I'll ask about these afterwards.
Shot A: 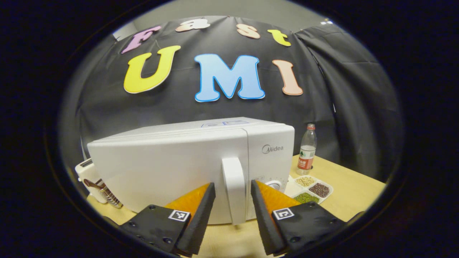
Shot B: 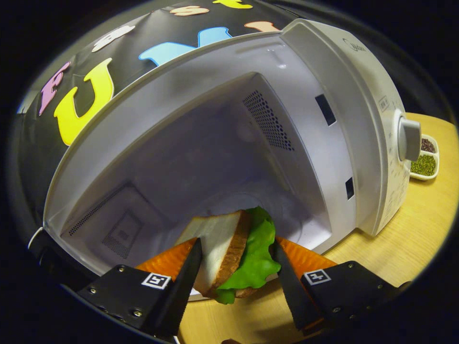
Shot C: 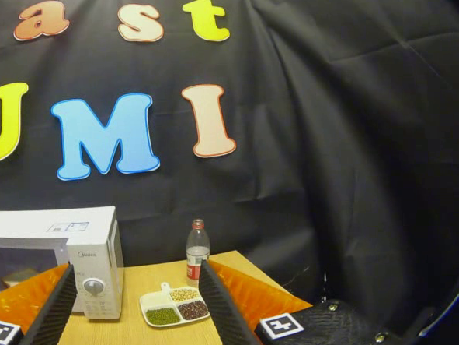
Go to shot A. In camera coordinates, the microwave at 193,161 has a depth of 13.4 cm.
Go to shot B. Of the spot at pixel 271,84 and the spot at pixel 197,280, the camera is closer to the spot at pixel 271,84.
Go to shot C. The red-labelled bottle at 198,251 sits 59.6 cm from the camera.
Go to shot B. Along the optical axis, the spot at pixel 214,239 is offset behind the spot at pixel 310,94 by 4.5 cm.
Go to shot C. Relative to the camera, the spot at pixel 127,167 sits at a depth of 73.5 cm.
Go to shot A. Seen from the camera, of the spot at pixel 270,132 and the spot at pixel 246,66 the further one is the spot at pixel 246,66.
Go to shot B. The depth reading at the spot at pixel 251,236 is 11.3 cm.
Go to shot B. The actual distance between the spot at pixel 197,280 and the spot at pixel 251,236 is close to 6.3 cm.
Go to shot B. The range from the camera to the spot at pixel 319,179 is 9.5 cm.
